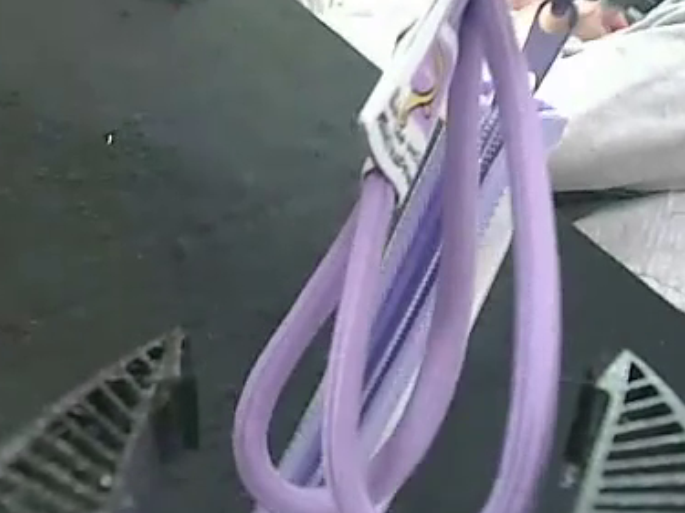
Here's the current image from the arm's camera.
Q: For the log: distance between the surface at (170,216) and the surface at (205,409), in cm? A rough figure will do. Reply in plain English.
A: Between the surface at (170,216) and the surface at (205,409), the distance is 13 cm.
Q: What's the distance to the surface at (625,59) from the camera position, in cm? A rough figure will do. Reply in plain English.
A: From the viewpoint of this photo, the surface at (625,59) is 69 cm away.
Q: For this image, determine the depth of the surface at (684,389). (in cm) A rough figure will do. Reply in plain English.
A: The surface at (684,389) appears at a camera distance of 50 cm.
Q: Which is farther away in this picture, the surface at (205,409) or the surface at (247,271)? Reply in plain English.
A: Between the surface at (247,271) and the surface at (205,409), the one that lies farther from the camera is the surface at (247,271).
